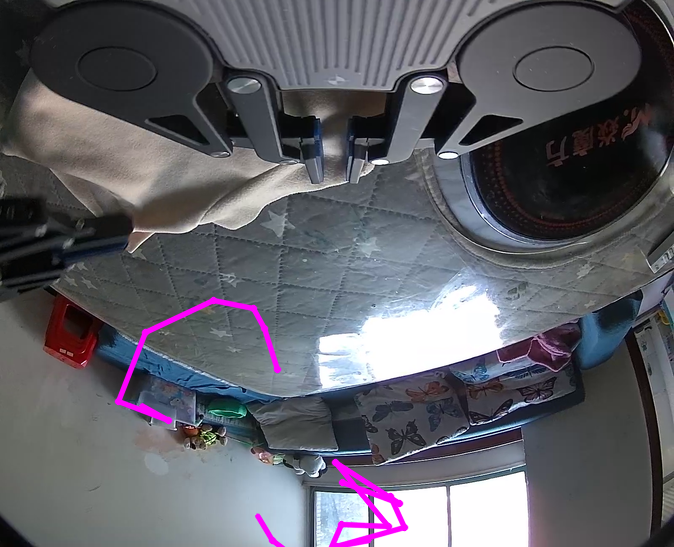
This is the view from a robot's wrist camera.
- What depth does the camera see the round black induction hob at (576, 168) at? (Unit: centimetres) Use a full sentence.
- The camera sees the round black induction hob at (576, 168) at a depth of 18.2 cm.
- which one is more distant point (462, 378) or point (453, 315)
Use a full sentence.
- Ranking point (462, 378) and point (453, 315) by depth, the farther comes out as point (462, 378).
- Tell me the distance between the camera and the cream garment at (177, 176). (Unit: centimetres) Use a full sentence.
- Looking through the camera, the cream garment at (177, 176) is about 16.8 cm away.
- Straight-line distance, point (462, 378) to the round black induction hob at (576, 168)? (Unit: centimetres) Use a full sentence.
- As the crow flies, point (462, 378) to the round black induction hob at (576, 168) is 155.8 cm.
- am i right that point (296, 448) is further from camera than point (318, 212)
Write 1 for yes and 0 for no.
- 1
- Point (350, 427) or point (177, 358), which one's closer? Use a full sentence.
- Between point (350, 427) and point (177, 358), the nearer to the camera turns out to be point (177, 358).
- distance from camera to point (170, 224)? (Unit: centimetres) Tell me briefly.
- The distance between the lens and point (170, 224) is 18.2 cm.
